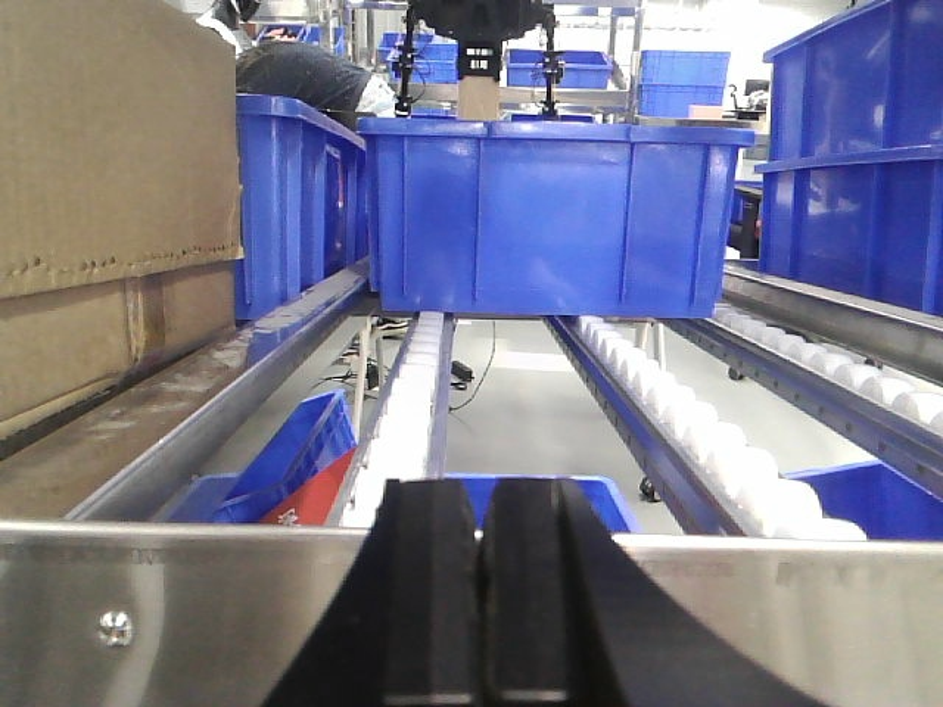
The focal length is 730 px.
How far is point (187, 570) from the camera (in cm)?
18.7
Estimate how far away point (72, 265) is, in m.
0.307
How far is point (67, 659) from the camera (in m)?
0.183
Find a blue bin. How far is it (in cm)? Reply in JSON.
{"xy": [522, 220], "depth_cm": 66.0}
